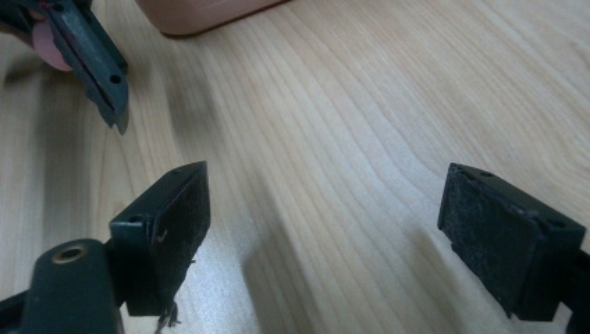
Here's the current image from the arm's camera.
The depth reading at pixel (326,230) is 4.6 in.
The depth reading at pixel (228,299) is 4.3 in.
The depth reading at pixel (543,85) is 5.4 in.
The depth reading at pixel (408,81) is 5.8 in.
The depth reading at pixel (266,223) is 4.8 in.
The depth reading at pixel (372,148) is 5.2 in.
